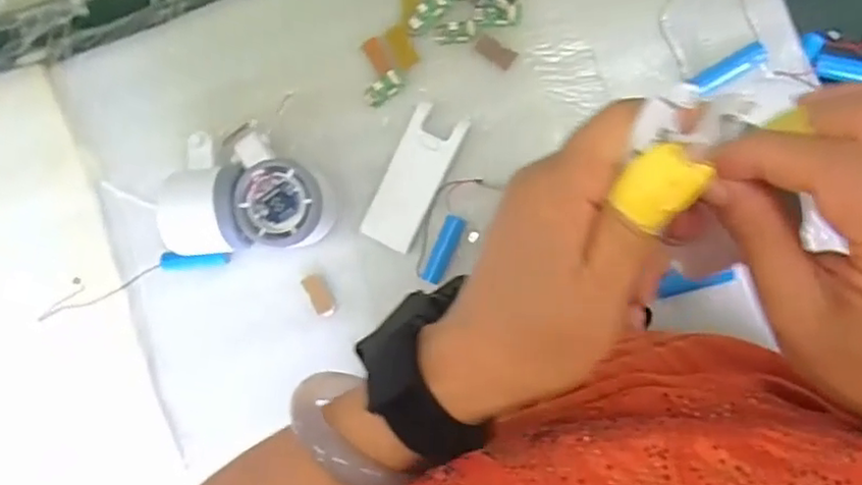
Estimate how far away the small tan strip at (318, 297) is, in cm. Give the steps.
Edge pixels: (309, 274), (330, 315)
True span: about 3.3 cm
Apparent span = sqrt((330 - 309)^2 + (315 - 274)^2) = 46 px
Focal length: about 670 px
Distance = focal length * true span / apparent span = 670 * 3.3 / 46 = 48.1 cm
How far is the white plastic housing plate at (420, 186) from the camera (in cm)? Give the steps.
Edge pixels: (432, 104), (366, 236)
True span: about 10.3 cm
Apparent span = sqrt((432 - 366)^2 + (236 - 104)^2) = 148 px
Distance = focal length * true span / apparent span = 670 * 10.3 / 148 = 46.6 cm
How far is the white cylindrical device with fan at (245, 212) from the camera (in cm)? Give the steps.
Edge pixels: (156, 214), (333, 198)
True span: about 12.4 cm
Apparent span = sqrt((333 - 156)^2 + (214 - 198)^2) = 178 px
Distance = focal length * true span / apparent span = 670 * 12.4 / 178 = 46.7 cm
